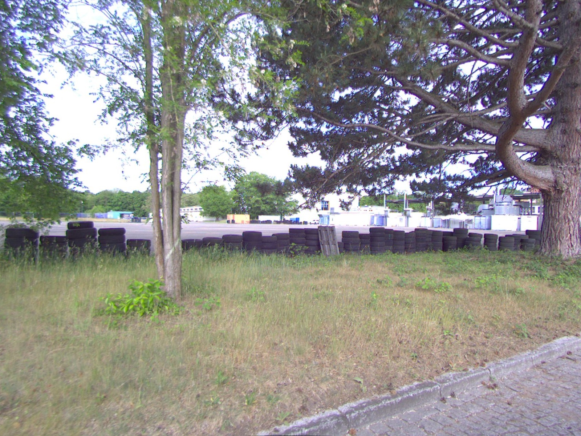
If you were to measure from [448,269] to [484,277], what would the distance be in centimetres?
107

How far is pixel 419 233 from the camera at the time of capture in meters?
15.9

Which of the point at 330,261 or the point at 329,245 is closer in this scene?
the point at 330,261

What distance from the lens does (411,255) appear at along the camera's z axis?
35.0 feet

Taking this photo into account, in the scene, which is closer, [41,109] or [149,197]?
[149,197]

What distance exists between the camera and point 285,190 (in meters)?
9.97

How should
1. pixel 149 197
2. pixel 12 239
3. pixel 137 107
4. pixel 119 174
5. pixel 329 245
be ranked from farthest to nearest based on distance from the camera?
pixel 329 245, pixel 12 239, pixel 119 174, pixel 149 197, pixel 137 107

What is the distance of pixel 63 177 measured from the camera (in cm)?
759

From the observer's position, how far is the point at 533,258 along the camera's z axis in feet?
30.8

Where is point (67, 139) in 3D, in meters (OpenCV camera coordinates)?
(-4.79, -1.62, 7.68)

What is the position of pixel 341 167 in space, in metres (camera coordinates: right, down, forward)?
(1.55, -1.47, 10.93)

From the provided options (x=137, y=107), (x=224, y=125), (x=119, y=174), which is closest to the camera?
(x=137, y=107)

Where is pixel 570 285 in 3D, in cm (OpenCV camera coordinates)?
(546, 126, 697)

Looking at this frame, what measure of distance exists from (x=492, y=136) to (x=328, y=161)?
13.6 feet

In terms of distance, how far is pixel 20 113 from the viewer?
7.09m

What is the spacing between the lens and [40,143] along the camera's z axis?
772cm

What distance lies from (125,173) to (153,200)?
1738 mm

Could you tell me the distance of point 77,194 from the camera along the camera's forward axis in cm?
866

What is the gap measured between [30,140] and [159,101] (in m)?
6.30

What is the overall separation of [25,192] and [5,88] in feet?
18.0

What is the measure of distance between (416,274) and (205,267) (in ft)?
15.0

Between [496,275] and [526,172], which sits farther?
[526,172]

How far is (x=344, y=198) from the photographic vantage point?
37.3 ft
